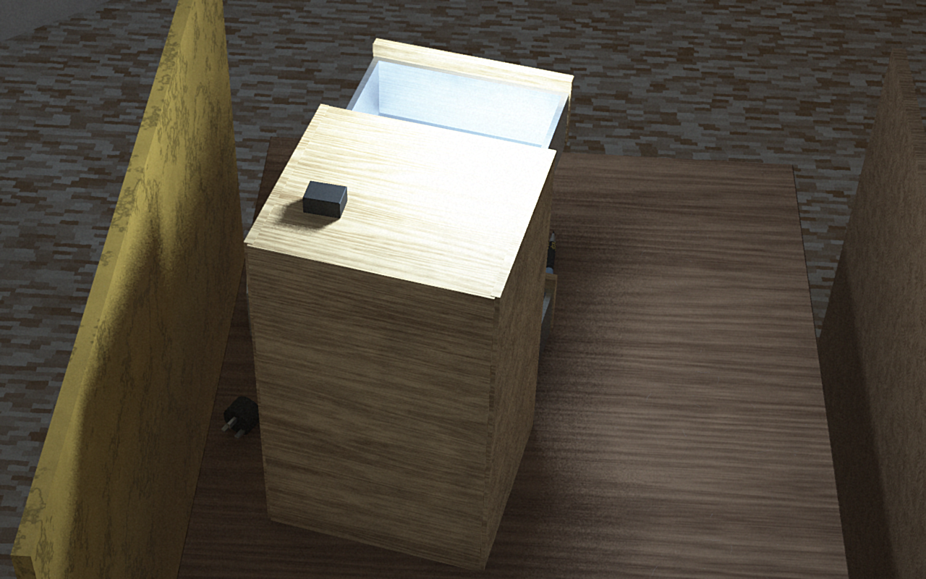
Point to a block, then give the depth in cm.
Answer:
[325,199], 184.4 cm

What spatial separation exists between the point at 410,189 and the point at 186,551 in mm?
577

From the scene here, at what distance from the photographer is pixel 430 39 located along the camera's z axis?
174.92 inches

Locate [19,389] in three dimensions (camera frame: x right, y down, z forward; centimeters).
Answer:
(-93.1, 20.9, 351.9)

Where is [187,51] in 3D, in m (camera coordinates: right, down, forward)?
(-0.377, -0.326, 2.289)

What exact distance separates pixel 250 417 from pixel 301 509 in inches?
6.93

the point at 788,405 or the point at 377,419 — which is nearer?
the point at 377,419

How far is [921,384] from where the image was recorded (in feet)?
7.426

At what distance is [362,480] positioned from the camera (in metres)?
2.049

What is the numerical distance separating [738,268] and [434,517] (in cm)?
71.7

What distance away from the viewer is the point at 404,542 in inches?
83.12

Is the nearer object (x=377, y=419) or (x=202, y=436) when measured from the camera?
(x=377, y=419)

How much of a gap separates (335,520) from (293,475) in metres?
0.087

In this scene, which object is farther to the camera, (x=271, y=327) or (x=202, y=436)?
(x=202, y=436)

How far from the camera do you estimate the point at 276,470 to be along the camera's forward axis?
82.01 inches

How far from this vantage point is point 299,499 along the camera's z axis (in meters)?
2.110

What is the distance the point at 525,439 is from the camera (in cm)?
224.3

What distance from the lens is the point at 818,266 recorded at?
385.3 centimetres
